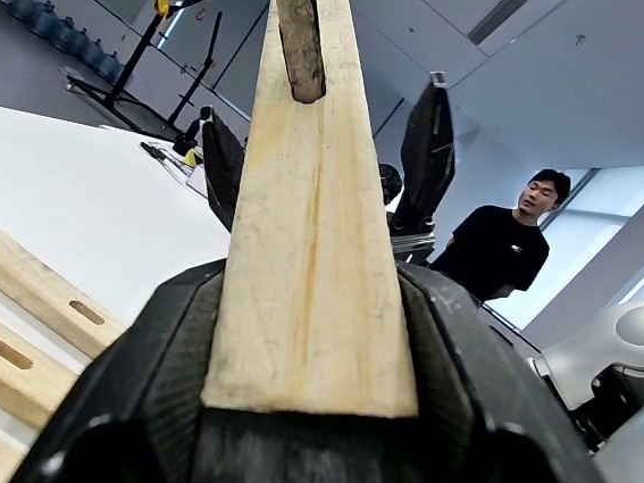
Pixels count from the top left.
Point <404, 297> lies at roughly 7.5 cm from the camera.
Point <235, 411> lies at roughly 6.1 cm from the camera.
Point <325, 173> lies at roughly 9.6 cm from the camera.
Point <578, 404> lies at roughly 25.3 cm from the camera.
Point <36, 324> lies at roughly 27.0 cm from the camera.
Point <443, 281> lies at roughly 7.5 cm from the camera.
